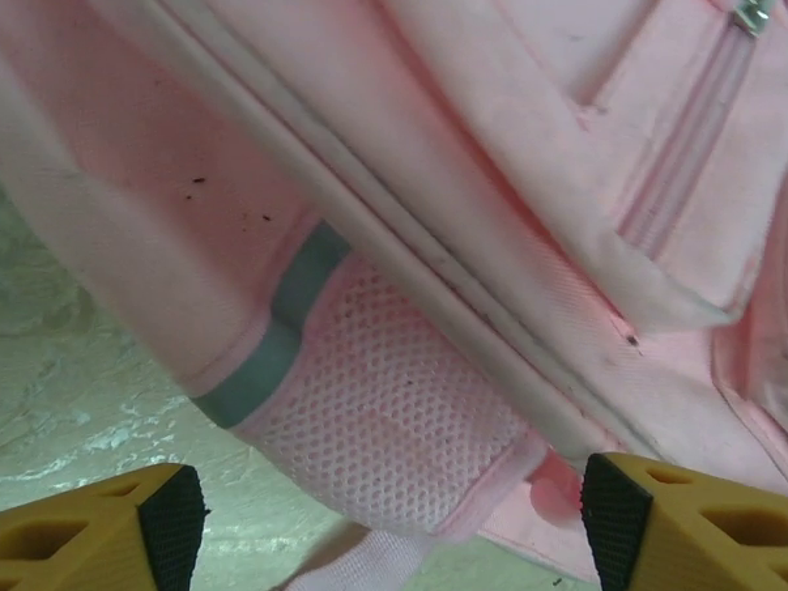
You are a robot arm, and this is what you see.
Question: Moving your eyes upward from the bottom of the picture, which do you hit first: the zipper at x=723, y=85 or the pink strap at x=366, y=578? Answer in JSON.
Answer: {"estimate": "the pink strap"}

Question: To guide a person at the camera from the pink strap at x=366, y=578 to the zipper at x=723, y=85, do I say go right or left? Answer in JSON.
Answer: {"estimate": "right"}

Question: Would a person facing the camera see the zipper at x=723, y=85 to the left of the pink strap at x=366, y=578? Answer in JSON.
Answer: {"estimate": "yes"}

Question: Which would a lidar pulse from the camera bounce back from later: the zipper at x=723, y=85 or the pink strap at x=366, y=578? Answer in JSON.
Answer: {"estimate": "the pink strap"}

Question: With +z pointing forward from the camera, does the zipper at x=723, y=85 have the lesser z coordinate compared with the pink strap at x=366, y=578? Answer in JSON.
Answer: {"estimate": "yes"}

